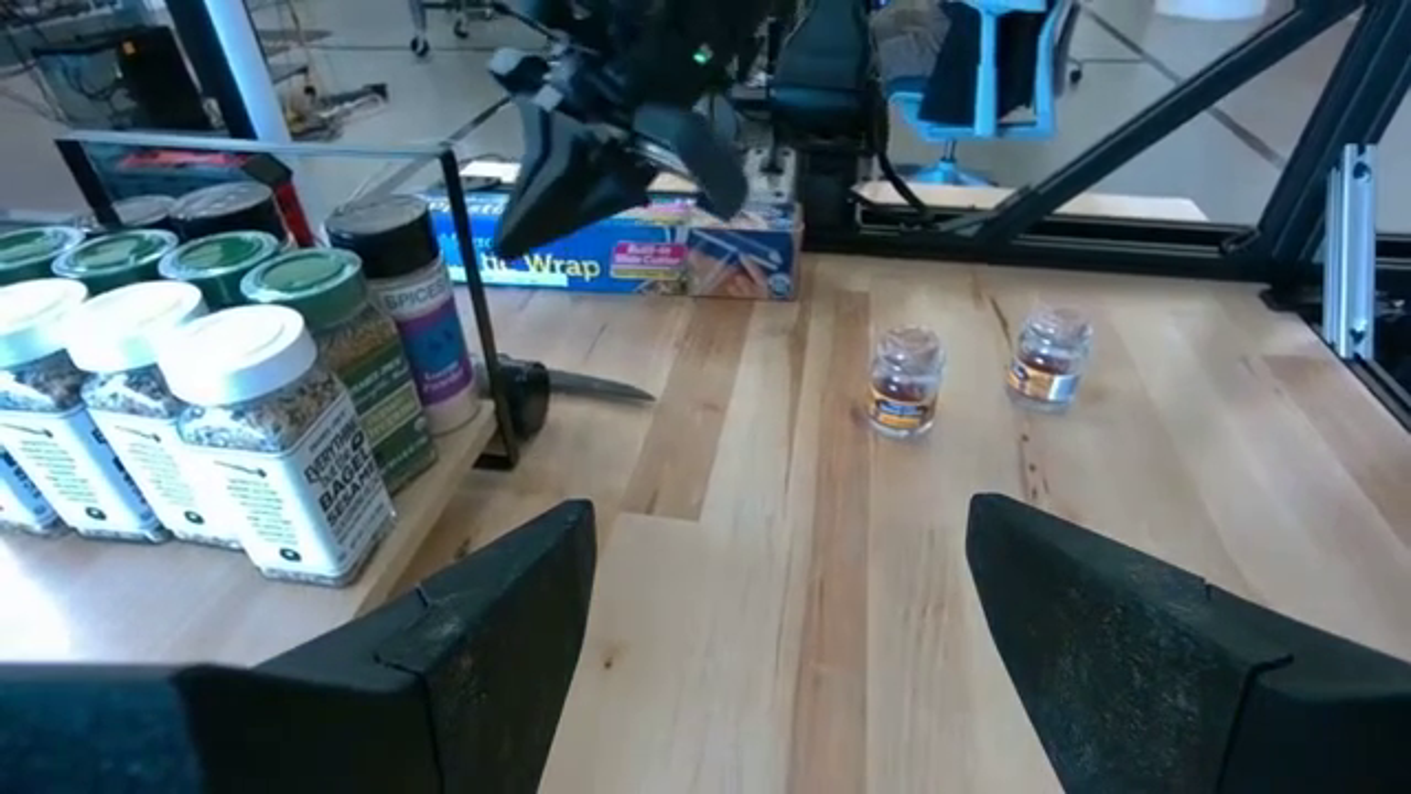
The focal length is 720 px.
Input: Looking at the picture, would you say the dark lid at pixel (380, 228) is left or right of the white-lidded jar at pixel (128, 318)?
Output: Right.
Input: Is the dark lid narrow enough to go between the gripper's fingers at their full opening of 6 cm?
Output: Yes.
